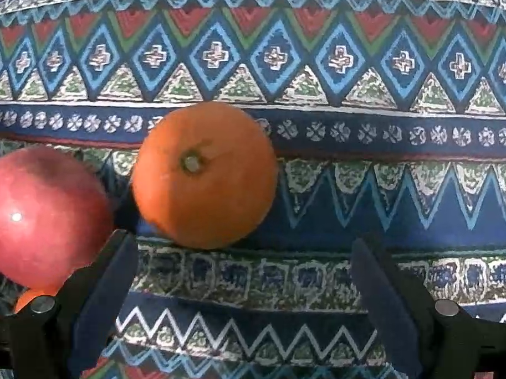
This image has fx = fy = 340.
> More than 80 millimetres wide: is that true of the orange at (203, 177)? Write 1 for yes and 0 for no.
0
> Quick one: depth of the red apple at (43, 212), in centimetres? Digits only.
11.6
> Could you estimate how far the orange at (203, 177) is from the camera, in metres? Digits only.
0.125
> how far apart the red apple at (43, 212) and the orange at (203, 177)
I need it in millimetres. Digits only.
66
